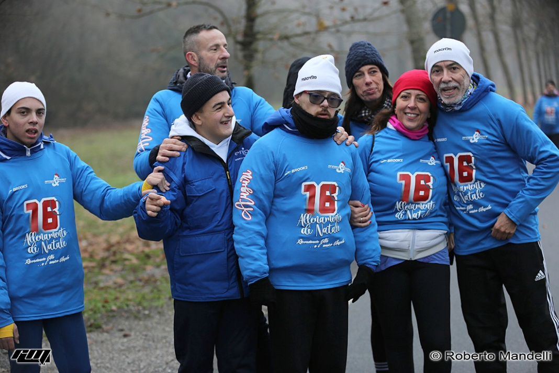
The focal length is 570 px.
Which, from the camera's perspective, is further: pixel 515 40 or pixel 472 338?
pixel 515 40

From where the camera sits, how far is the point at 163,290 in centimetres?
720

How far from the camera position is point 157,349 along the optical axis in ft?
17.6

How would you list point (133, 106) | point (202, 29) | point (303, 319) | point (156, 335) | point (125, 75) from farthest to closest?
1. point (133, 106)
2. point (125, 75)
3. point (156, 335)
4. point (202, 29)
5. point (303, 319)

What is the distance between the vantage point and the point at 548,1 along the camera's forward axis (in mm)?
21938

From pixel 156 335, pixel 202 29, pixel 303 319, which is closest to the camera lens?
pixel 303 319

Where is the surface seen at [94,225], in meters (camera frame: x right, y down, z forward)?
(-3.86, 0.81, 11.88)

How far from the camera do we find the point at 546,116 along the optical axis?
15.3m

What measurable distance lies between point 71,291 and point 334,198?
1.73 metres

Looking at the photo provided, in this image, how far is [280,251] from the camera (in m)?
3.26

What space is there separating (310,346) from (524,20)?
94.7 feet

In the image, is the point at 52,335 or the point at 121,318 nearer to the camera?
the point at 52,335

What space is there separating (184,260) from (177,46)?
6.71m

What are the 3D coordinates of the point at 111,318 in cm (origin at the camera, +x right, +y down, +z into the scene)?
(-185, 145, 626)

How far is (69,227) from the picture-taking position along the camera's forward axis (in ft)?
11.8

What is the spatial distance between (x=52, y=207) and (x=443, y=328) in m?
2.53

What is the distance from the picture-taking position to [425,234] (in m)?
3.62

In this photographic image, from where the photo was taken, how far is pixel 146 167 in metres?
3.75

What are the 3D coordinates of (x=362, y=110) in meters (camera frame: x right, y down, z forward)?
(0.63, -0.58, 4.30)

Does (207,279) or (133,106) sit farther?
(133,106)

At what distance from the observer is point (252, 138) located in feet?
12.2

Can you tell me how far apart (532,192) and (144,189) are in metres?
2.40

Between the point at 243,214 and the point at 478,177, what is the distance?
61.5 inches
